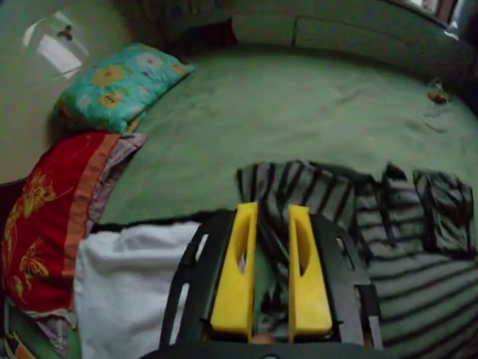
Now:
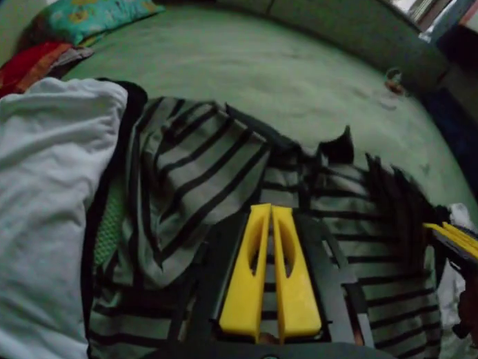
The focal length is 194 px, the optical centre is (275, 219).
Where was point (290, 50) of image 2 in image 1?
[337, 93]
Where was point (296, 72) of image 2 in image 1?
[355, 125]
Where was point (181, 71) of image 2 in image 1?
[256, 160]
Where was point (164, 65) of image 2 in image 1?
[235, 154]
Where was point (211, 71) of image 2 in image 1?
[284, 154]
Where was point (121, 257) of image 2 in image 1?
out of view
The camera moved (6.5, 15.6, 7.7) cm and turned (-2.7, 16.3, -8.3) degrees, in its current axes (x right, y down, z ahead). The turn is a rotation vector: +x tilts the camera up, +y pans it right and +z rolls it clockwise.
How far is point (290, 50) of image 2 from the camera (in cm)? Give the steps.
Same point in image 1: (337, 93)
Lens distortion: too large to triangulate
Estimated depth ≈ 56.3 cm
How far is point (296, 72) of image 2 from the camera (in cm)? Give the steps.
Same point in image 1: (355, 125)
Lens distortion: too large to triangulate
Estimated depth ≈ 48.1 cm
